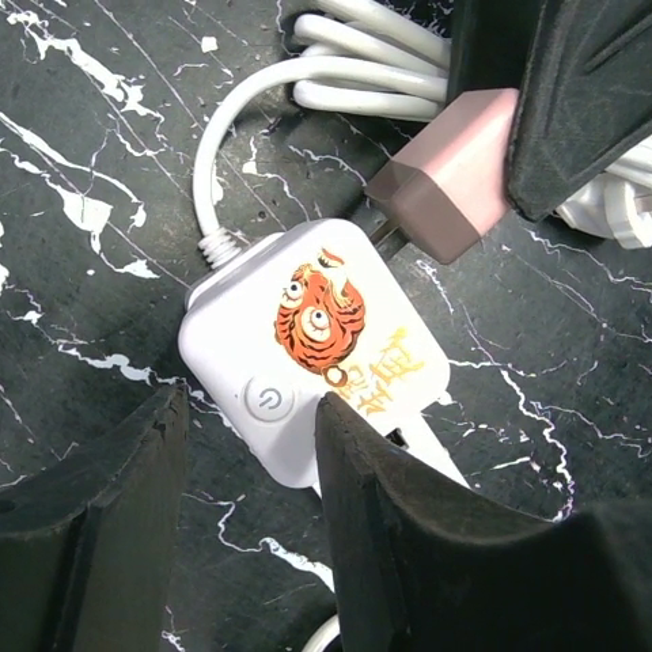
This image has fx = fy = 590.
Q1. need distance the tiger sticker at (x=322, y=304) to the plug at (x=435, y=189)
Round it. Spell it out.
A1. Four centimetres.

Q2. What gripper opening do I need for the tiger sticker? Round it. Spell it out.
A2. Two centimetres.

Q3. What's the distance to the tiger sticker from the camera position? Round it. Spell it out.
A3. Fifteen centimetres.

